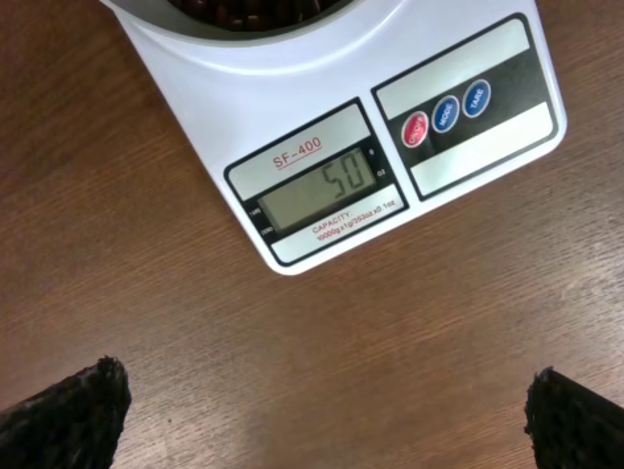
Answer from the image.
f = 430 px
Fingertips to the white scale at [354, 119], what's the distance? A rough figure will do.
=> around 12 centimeters
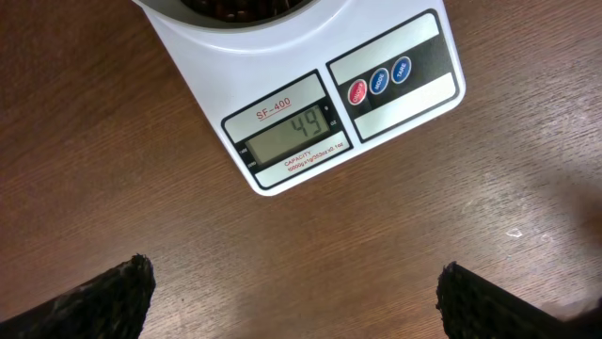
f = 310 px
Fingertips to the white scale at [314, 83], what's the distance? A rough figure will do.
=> around 12 centimeters
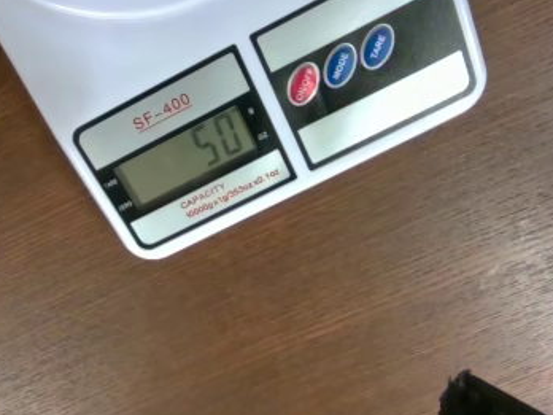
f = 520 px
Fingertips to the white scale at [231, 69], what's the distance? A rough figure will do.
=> around 12 centimeters
